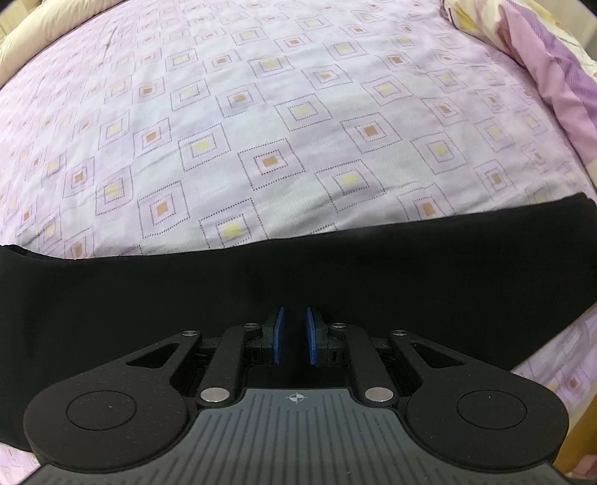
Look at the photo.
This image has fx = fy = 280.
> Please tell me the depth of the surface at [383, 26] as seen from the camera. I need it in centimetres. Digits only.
24.7
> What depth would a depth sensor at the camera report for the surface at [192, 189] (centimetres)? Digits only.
18.1
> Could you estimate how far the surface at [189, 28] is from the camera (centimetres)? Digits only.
27.0
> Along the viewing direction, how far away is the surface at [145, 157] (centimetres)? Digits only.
19.2
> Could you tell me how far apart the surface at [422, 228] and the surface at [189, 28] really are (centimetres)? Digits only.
38.1
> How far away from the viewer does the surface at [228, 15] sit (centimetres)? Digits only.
27.6
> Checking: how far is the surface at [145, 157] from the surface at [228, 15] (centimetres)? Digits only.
26.5
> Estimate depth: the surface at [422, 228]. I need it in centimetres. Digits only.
16.1
